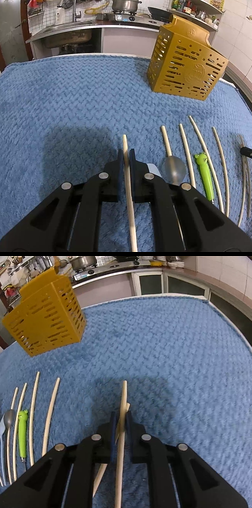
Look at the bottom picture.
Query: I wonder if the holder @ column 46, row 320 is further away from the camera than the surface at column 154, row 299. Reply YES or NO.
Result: NO
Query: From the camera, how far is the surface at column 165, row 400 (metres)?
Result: about 0.131 m
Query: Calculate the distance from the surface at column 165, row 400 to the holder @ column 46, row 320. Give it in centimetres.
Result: about 22.7 cm
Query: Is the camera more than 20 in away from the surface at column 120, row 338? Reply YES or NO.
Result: NO
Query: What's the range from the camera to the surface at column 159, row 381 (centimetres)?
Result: about 14.4 cm
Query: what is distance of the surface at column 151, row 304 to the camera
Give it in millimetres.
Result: about 248 mm
